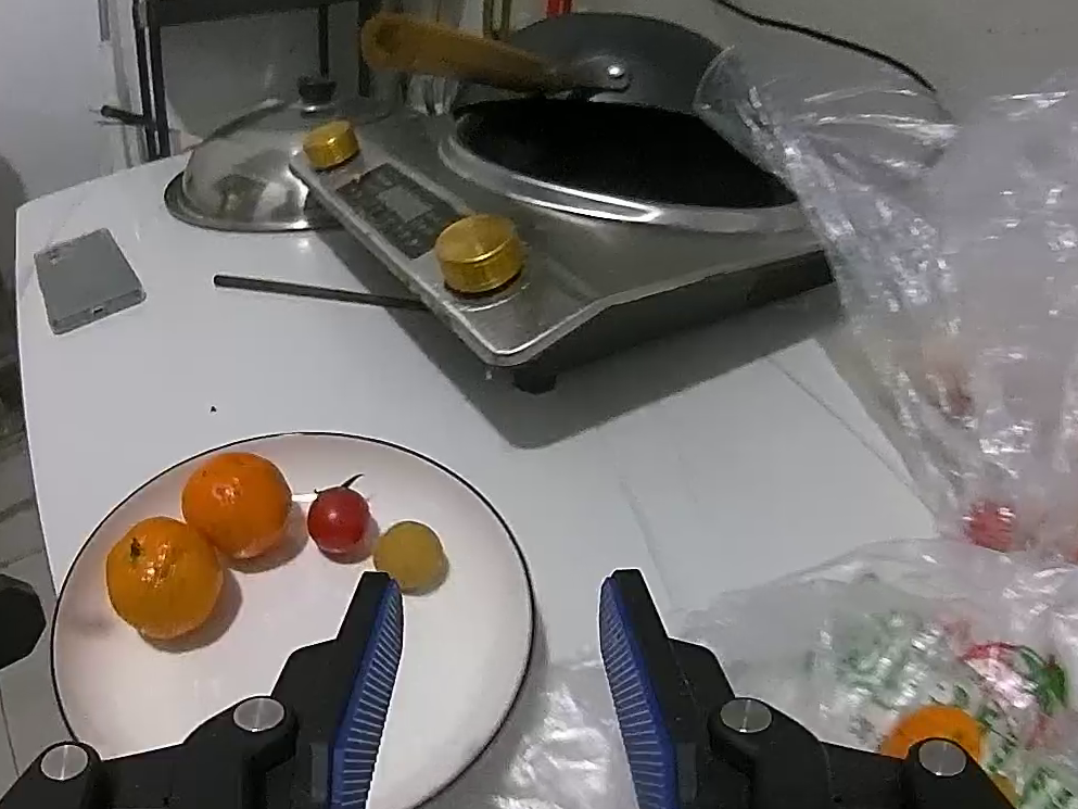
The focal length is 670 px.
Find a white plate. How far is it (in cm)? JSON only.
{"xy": [126, 695], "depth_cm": 20.0}
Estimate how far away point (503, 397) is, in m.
0.37
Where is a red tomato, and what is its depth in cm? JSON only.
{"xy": [337, 518], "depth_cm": 25.3}
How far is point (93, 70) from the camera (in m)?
1.10
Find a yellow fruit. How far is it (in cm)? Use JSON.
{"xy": [409, 553], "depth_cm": 24.3}
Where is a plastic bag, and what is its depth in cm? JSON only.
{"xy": [1018, 258], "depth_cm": 23.7}
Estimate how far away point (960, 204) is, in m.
0.25
